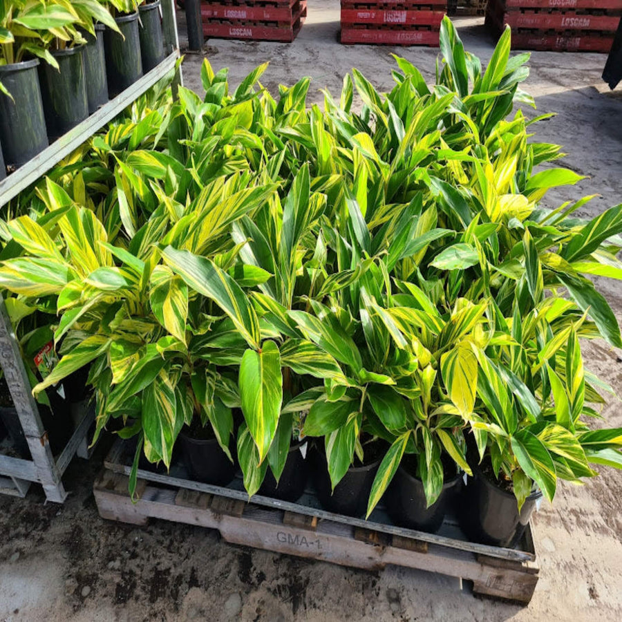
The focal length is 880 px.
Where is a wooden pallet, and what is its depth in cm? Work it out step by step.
Pixel: (314, 530)
Endpoints: (97, 485), (535, 578)
Size in pixels = √((535 − 97)² + (578 − 485)²) = 448 px
Real size ≈ 122.1 cm
Distance from the camera = focal length × real size / size in pixels = 880 × 122.1 / 448 = 239.8 cm
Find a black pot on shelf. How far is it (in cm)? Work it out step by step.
Pixel: (64, 91)
Endpoints: (59, 137), (68, 48)
Size in pixels = √((68 − 59)² + (137 − 48)²) = 89 px
Real size ≈ 24.6 cm
Distance from the camera = focal length × real size / size in pixels = 880 × 24.6 / 89 = 243.2 cm
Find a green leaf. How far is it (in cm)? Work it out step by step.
Pixel: (261, 393)
Endpoints: (261, 461), (264, 342)
Size in pixels = √((264 − 261)² + (461 − 342)²) = 119 px
Real size ≈ 25.8 cm
Distance from the camera = focal length × real size / size in pixels = 880 × 25.8 / 119 = 190.8 cm
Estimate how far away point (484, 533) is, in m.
2.31
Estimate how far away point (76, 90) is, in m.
2.45
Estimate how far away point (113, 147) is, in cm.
270.6
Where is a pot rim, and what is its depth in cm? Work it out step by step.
Pixel: (501, 491)
Endpoints: (471, 469), (537, 499)
Size in pixels = √((537 − 471)² + (499 − 469)²) = 72 px
Real size ≈ 18.0 cm
Distance from the camera = focal length × real size / size in pixels = 880 × 18.0 / 72 = 220.0 cm
